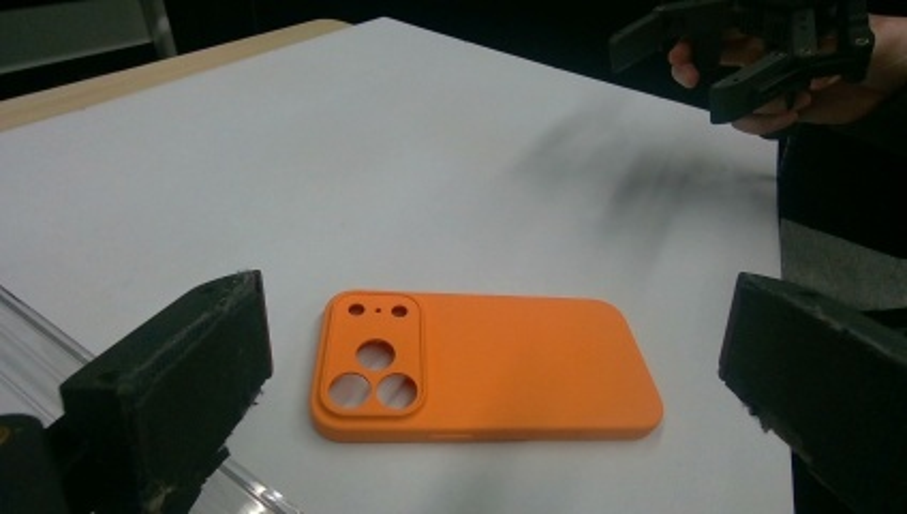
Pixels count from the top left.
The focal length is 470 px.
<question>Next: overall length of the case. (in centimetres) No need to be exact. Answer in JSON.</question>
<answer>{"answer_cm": 15}</answer>
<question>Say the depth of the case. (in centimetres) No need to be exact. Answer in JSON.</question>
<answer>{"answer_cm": 21}</answer>
